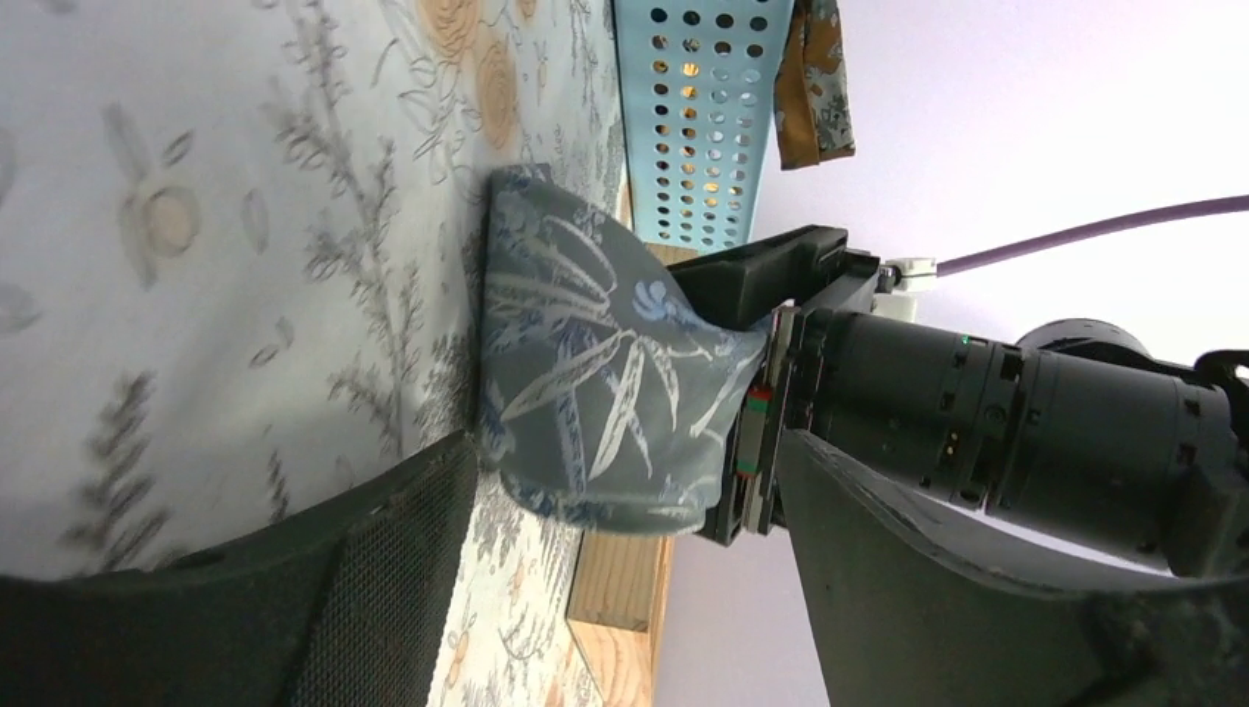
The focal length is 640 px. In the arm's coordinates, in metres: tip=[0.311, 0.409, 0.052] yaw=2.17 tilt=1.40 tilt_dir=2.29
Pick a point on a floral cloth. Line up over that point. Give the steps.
Floral cloth: at (617, 376)
Going straight down, the gripper lands at: (430, 413)
Offset right in the picture ~ 0.020 m
Offset up in the picture ~ -0.001 m
Picture right, in the arm's axes = (cos(yaw), sin(yaw)) = (cos(2.17), sin(2.17)) = (-0.564, 0.826)
Picture up, in the arm's axes = (-sin(yaw), cos(yaw)) = (-0.826, -0.564)
Move = offset right * picture right + offset up * picture up = 0.020 * (-0.564, 0.826) + (-0.001) * (-0.826, -0.564) = (-0.010, 0.017) m
New position = tip + move = (0.311, 0.409) + (-0.010, 0.017) = (0.301, 0.426) m
Length of the move = sqrt((-0.010)**2 + 0.017**2) = 0.01972 m
Lined up already (within 0.02 m)? 0.01972 < 0.02, so yes
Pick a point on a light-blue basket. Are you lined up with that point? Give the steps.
Light-blue basket: at (700, 47)
Going straight down, the gripper lands at: (430, 413)
Offset right in the picture ~ 0.235 m
Offset up in the picture ~ 0.014 m
Picture right, in the arm's axes = (cos(yaw), sin(yaw)) = (cos(2.17), sin(2.17)) = (-0.564, 0.826)
Picture up, in the arm's axes = (-sin(yaw), cos(yaw)) = (-0.826, -0.564)
Move = offset right * picture right + offset up * picture up = 0.235 * (-0.564, 0.826) + 0.014 * (-0.826, -0.564) = (-0.144, 0.186) m
New position = tip + move = (0.311, 0.409) + (-0.144, 0.186) = (0.167, 0.595) m
Length of the move = sqrt((-0.144)**2 + 0.186**2) = 0.235 m
Lined up (within 0.02 m)? 0.235 >= 0.02, so no
